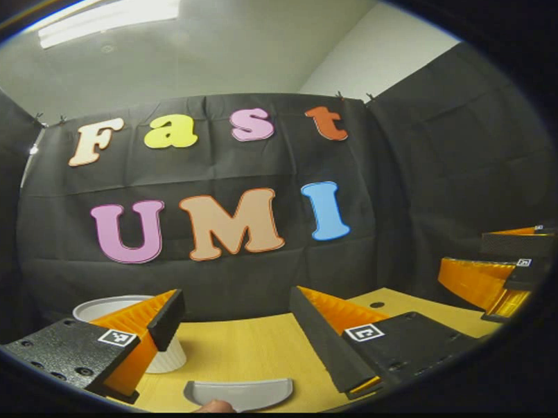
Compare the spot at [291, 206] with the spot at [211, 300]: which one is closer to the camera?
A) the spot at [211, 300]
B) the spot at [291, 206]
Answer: A) the spot at [211, 300]
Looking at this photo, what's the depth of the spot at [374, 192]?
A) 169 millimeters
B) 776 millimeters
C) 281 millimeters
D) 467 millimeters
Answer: B) 776 millimeters
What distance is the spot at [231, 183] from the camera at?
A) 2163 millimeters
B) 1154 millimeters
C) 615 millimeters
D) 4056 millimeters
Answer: C) 615 millimeters
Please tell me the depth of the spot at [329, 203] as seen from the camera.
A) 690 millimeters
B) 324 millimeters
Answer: A) 690 millimeters
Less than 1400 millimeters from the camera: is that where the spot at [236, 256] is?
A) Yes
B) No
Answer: A) Yes
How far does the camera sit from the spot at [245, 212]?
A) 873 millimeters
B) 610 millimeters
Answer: B) 610 millimeters
